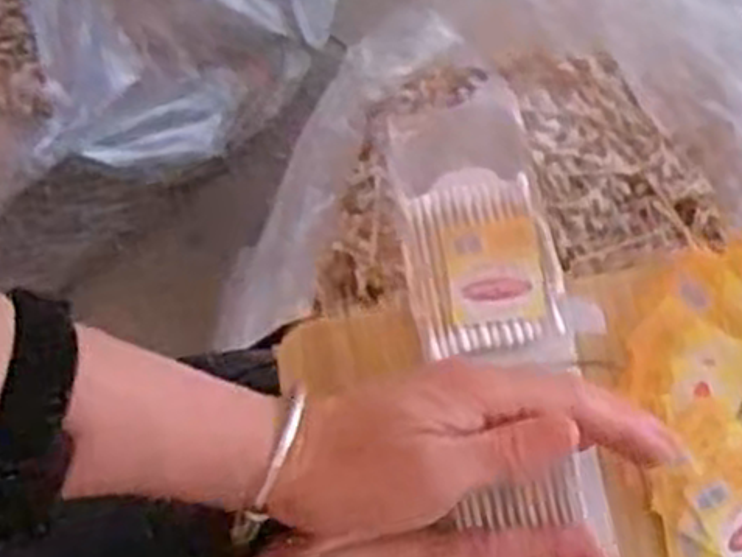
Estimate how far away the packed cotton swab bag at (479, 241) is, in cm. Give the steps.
Endpoints: (484, 81), (526, 363)
Actual size ≈ 11.6 cm
Apparent size = √((526 − 484)² + (363 − 81)²) = 285 px
Focal length ≈ 1190 px
Depth = focal length × actual size ÷ apparent size = 1190 × 11.6 ÷ 285 = 48.4 cm
